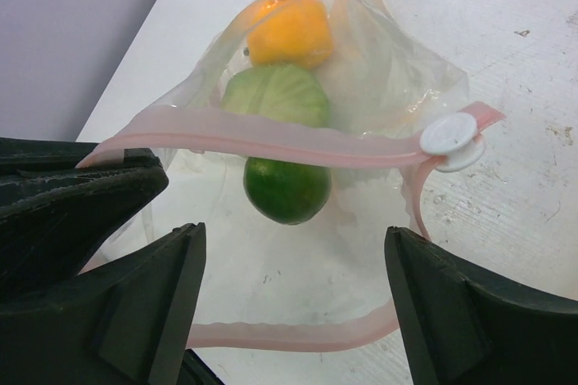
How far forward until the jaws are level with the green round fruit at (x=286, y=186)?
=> roughly 7.4 cm
